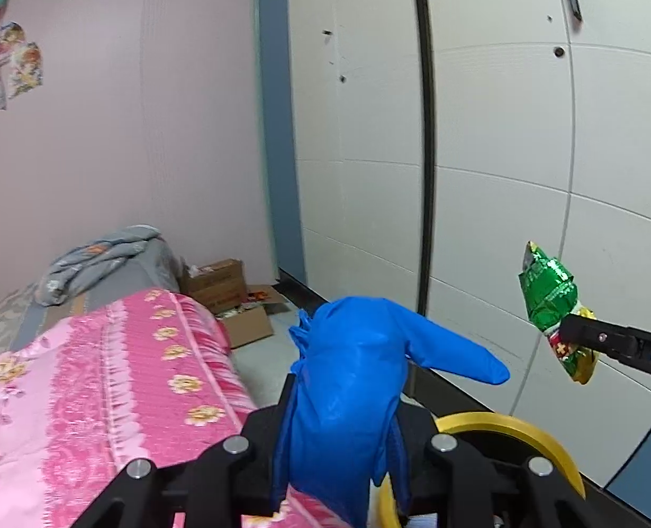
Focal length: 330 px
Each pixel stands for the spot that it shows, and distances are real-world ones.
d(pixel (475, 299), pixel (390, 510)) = 62.2 cm
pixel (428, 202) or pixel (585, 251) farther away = pixel (428, 202)
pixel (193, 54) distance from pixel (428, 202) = 142.9 cm
